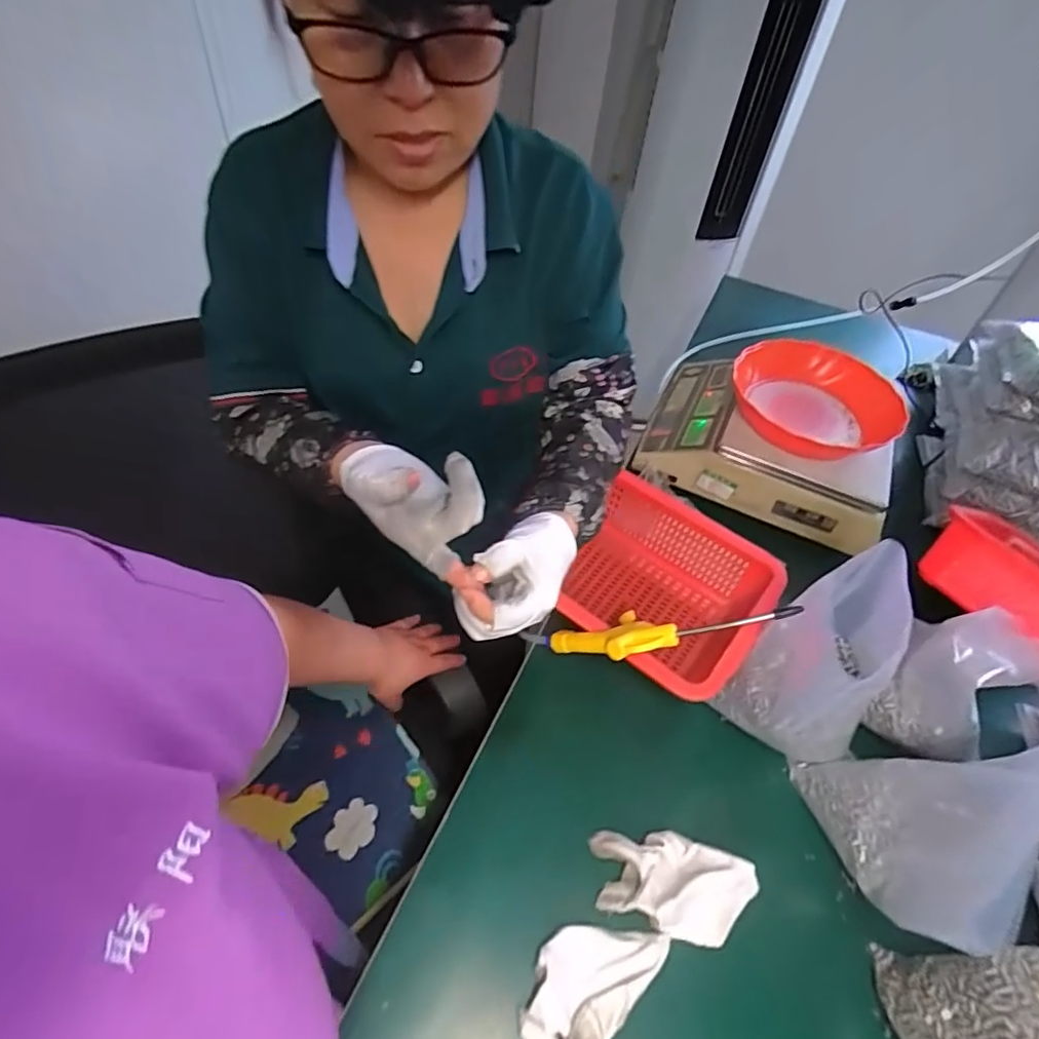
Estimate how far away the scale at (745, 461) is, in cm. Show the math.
Endpoints: (659, 397), (891, 487)
True span ≈ 35.5 cm
Apparent span = √((891 − 659)² + (487 − 397)²) = 249 px
Focal length ≈ 600 px
Distance = focal length × true span / apparent span = 600 × 35.5 / 249 = 85.5 cm
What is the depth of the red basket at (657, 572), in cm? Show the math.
Endpoints: (585, 545), (753, 646)
True span ≈ 21.7 cm
Apparent span = √((753 − 585)² + (646 − 545)²) = 196 px
Distance = focal length × true span / apparent span = 600 × 21.7 / 196 = 66.4 cm
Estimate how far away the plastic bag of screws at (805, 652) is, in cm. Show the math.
Endpoints: (903, 546), (758, 740)
True span ≈ 22.8 cm
Apparent span = √((903 − 758)² + (740 − 546)²) = 242 px
Distance = focal length × true span / apparent span = 600 × 22.8 / 242 = 56.5 cm
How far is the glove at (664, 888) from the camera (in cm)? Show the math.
Endpoints: (589, 838), (751, 900)
True span ≈ 14.7 cm
Apparent span = √((751 − 589)² + (900 − 838)²) = 173 px
Distance = focal length × true span / apparent span = 600 × 14.7 / 173 = 51.0 cm
